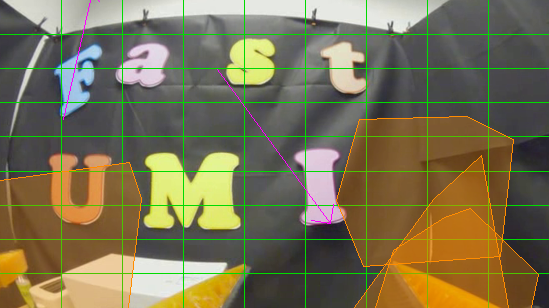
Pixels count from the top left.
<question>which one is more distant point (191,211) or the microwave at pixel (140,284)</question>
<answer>point (191,211)</answer>
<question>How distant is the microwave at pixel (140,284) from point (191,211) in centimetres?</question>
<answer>40.1 cm</answer>
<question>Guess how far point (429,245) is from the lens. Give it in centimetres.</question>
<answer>92.8 cm</answer>
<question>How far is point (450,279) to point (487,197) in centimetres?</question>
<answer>40.1 cm</answer>
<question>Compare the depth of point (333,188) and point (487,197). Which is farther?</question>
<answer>point (333,188)</answer>
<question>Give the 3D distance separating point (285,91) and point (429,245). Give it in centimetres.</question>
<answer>94.3 cm</answer>
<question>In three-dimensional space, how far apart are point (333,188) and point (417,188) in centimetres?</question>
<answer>37.2 cm</answer>
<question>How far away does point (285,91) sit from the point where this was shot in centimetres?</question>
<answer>105.4 cm</answer>
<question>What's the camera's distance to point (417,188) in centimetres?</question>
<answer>97.7 cm</answer>
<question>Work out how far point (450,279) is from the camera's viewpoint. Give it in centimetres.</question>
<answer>75.8 cm</answer>
